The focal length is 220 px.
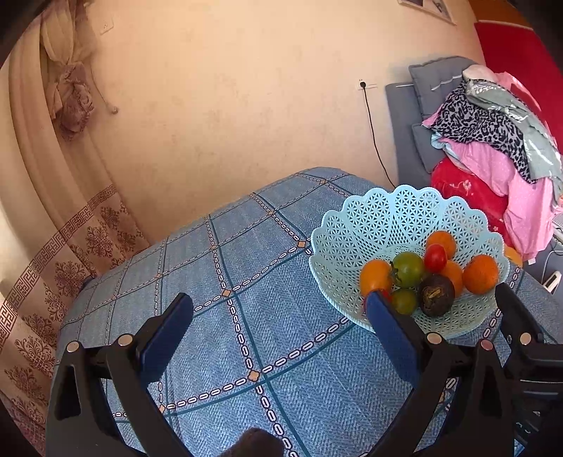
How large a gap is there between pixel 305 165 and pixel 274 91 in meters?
0.451

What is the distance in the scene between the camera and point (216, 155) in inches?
39.47

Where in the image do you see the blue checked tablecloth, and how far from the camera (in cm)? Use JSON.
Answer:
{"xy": [246, 274], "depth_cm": 30.4}

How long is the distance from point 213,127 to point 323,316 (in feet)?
3.293

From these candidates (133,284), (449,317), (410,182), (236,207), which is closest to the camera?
(449,317)

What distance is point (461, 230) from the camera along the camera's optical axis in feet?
0.642

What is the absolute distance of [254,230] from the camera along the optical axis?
390mm

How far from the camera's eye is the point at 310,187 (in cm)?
44.0

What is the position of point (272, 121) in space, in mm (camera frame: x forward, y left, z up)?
(1011, 34, 568)

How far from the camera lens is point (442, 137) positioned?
0.921 metres

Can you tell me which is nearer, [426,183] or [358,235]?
[358,235]

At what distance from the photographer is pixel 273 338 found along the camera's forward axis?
0.701 ft

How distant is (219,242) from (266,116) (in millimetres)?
845

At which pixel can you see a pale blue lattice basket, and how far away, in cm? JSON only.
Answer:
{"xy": [387, 225], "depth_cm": 26.4}

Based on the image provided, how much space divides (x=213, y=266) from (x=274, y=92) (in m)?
0.976

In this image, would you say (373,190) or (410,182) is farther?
(410,182)

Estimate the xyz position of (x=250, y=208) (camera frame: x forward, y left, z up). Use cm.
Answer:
(46.3, 6.2, 5.0)

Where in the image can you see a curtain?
(63,225)

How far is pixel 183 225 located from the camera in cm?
110.4

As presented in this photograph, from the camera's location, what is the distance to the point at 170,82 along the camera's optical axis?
0.749m

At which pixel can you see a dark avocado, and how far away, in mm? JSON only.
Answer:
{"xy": [436, 290], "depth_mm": 145}
